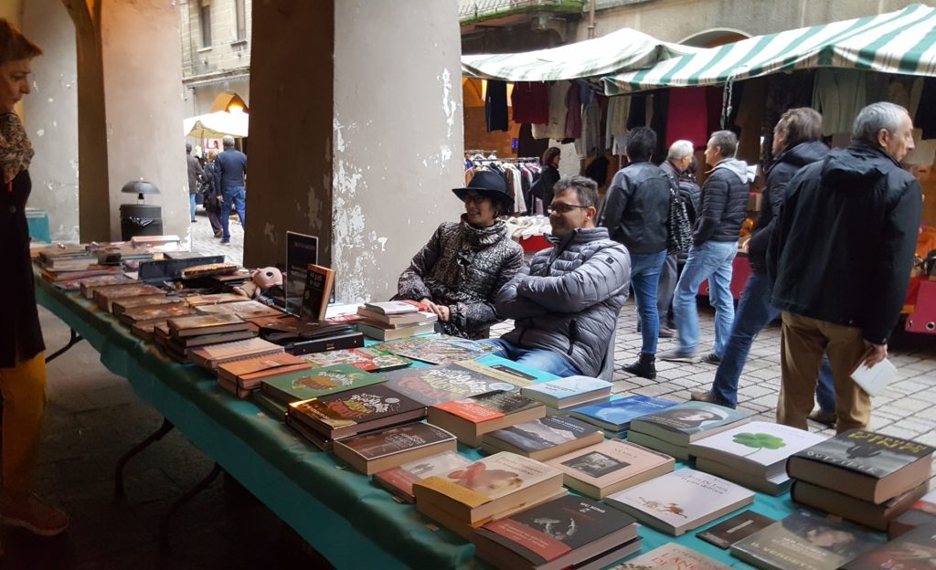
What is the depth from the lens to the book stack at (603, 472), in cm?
157.4
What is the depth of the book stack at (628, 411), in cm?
191.0
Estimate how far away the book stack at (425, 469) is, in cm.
156.2
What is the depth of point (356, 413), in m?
1.851
